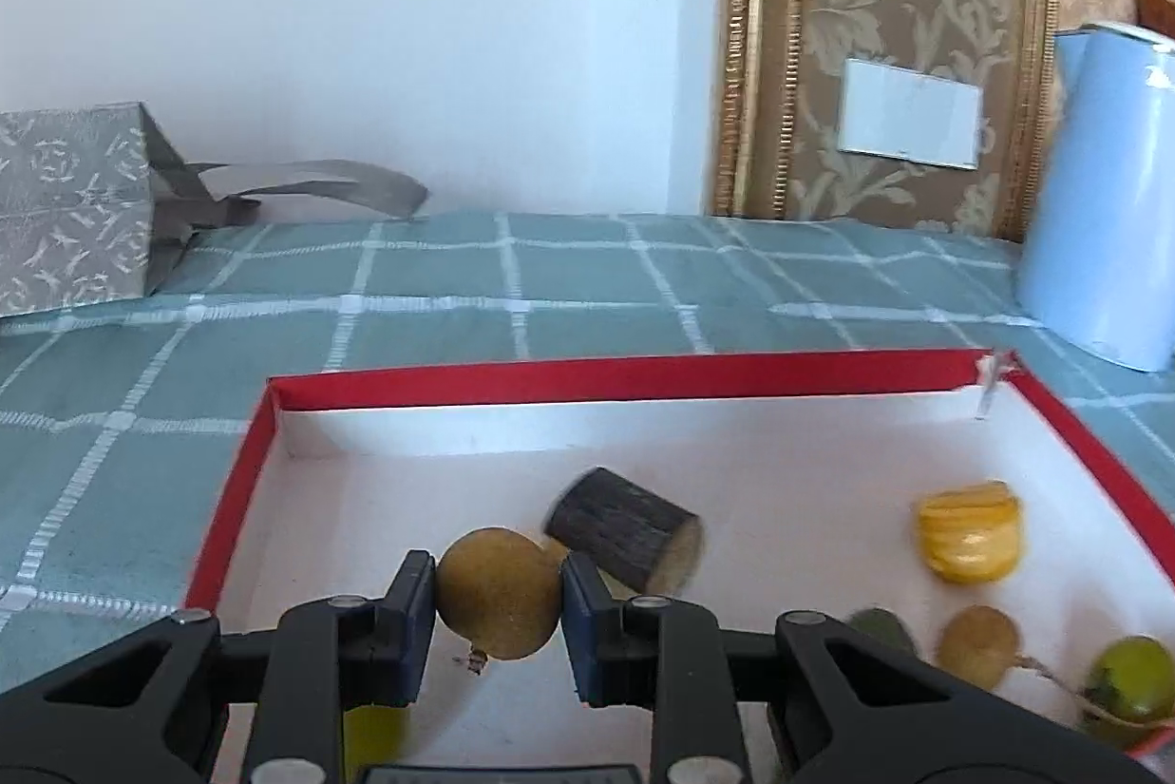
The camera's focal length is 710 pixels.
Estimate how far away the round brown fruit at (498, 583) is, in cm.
14.5
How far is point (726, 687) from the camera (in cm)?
7.6
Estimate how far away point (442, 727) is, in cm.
16.4
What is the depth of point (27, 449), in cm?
26.0
